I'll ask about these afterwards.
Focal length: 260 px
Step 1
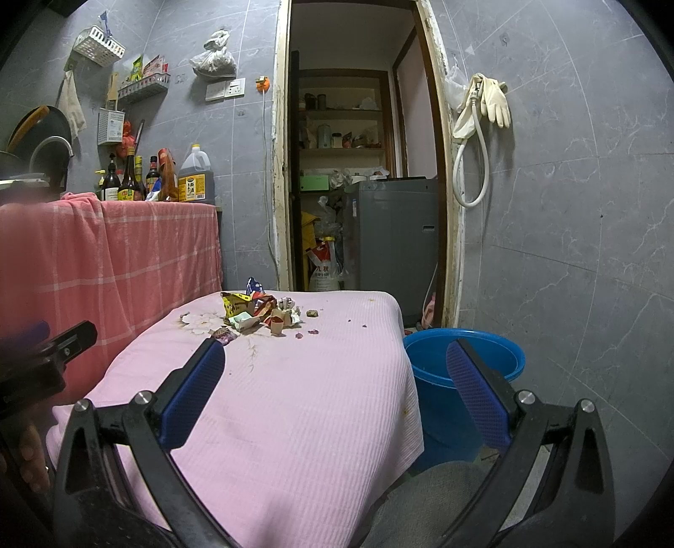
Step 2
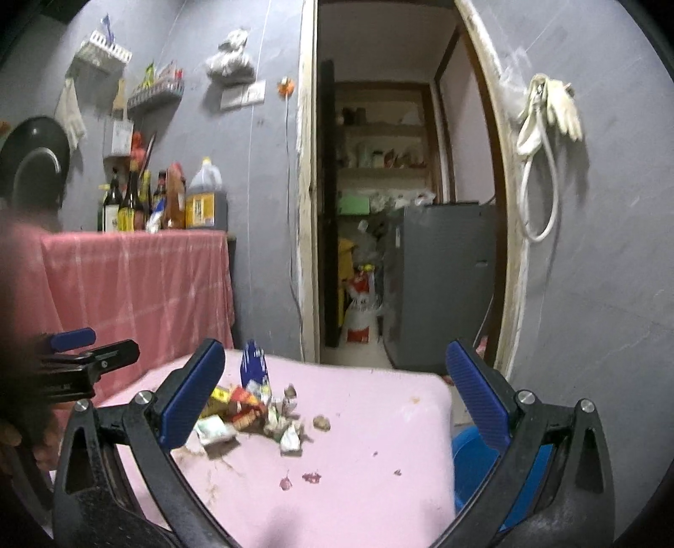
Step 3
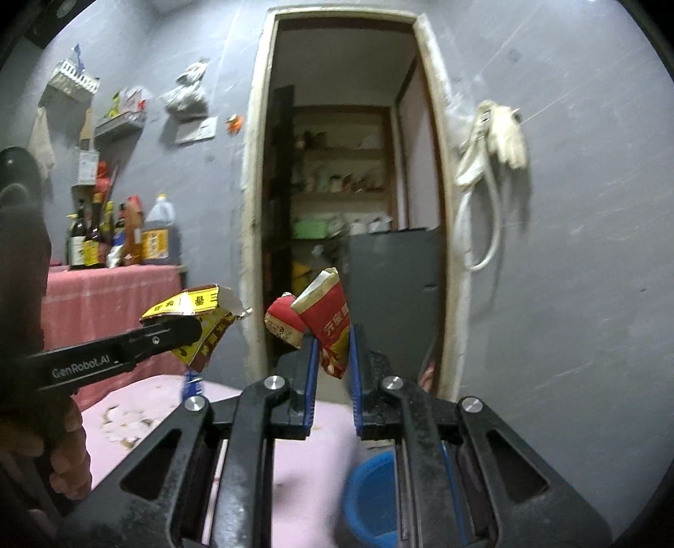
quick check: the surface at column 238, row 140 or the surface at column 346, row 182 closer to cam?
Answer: the surface at column 238, row 140
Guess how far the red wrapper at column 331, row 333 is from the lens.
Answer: 4.5 in
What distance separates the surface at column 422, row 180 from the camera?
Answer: 60.1 in
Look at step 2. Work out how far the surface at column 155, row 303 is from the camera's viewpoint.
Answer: 16.5 in
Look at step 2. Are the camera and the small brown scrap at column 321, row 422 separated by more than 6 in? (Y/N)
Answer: Y
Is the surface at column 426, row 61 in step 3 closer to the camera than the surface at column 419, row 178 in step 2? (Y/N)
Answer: Y
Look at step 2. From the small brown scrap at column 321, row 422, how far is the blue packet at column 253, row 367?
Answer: 6.9 in
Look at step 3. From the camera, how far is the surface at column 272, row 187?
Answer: 64.5 in
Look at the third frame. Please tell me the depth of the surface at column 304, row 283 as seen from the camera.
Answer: 69.7 in
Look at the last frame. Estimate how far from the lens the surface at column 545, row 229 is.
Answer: 19.9 in
